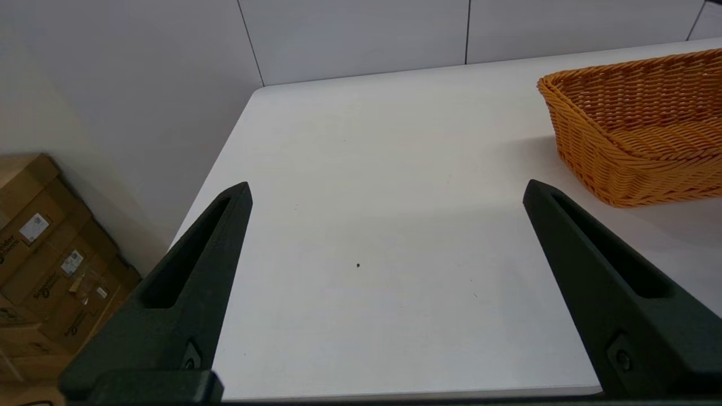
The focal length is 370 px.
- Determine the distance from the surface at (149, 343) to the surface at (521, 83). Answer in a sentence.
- The real-world distance between the surface at (149, 343) and the surface at (521, 83) is approximately 66.4 cm.
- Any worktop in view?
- yes
